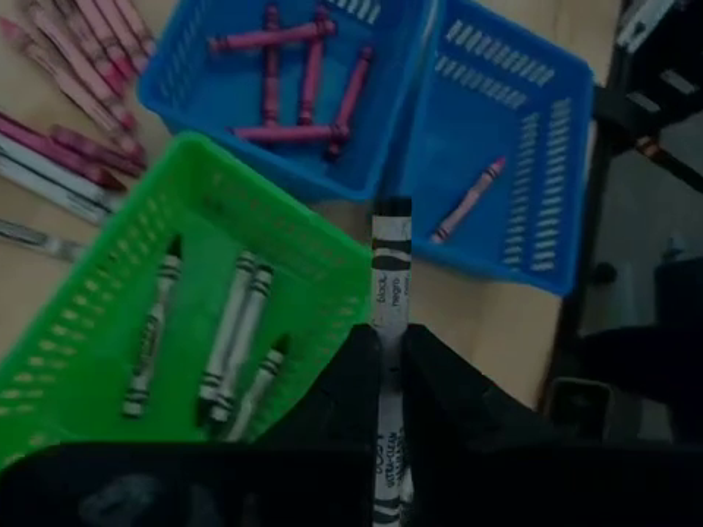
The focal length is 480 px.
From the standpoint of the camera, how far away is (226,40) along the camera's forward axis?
0.254m

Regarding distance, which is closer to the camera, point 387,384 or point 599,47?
point 387,384

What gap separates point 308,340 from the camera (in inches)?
9.78

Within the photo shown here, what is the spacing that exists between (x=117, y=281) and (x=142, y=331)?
0.096 feet

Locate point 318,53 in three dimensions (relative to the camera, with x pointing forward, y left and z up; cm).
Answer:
(28.3, 2.0, 12.5)

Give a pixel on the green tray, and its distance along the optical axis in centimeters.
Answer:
[65,352], 19.8 centimeters

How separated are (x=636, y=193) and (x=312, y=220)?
1.662 m

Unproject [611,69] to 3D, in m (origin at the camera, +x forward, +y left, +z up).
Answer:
(0.393, -0.214, 0.160)

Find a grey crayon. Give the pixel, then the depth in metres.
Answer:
[388,352], 0.095 metres

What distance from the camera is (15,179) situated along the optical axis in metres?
0.220

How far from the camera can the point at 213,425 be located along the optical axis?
0.232 m

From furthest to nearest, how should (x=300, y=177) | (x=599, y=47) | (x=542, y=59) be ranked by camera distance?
1. (x=599, y=47)
2. (x=542, y=59)
3. (x=300, y=177)

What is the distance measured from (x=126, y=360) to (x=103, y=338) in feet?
0.049

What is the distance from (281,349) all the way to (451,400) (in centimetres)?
18.9

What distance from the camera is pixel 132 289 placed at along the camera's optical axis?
9.10 inches

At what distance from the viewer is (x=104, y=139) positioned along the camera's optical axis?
0.791 feet

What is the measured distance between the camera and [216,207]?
0.241m

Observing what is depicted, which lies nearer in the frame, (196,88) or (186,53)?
(186,53)

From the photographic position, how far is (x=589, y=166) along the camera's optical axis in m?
0.364
